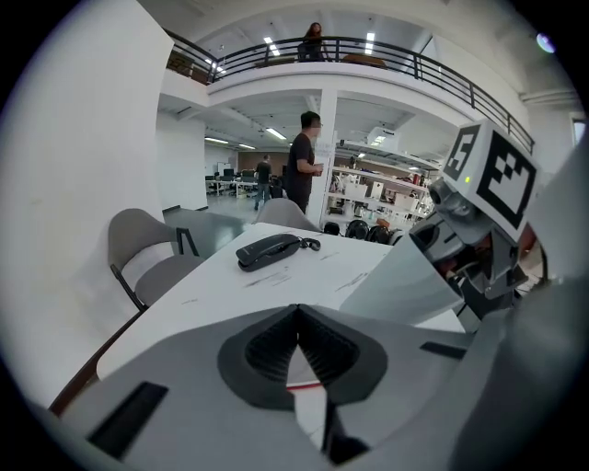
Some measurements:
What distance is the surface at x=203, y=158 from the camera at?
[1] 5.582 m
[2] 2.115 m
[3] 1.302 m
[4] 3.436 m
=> [4] 3.436 m
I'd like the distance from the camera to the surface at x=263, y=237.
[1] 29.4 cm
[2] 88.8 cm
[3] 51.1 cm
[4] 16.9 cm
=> [3] 51.1 cm
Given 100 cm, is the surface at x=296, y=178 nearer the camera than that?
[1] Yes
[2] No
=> [2] No
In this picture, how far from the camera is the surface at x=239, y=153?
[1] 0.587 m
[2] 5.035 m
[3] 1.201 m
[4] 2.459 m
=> [2] 5.035 m
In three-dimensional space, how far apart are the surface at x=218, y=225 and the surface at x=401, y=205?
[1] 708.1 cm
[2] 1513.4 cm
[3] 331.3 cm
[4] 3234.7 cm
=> [3] 331.3 cm
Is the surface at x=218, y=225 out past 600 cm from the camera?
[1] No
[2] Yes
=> [1] No
